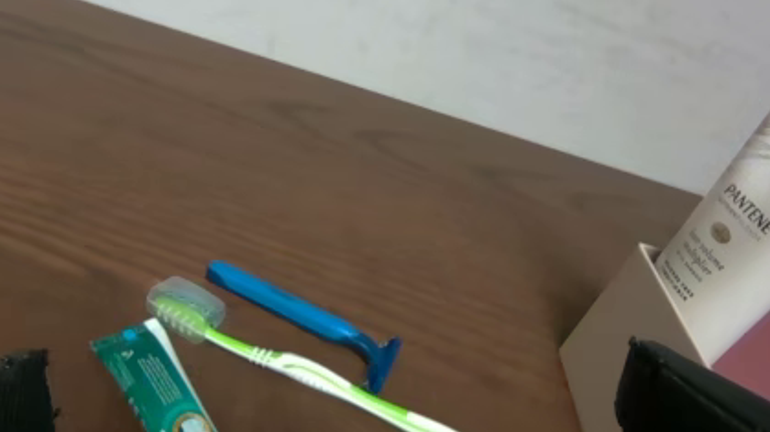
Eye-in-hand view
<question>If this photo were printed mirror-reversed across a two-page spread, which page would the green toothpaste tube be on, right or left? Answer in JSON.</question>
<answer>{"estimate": "right"}</answer>
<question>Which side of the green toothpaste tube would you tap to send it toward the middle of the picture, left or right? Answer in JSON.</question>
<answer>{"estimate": "left"}</answer>
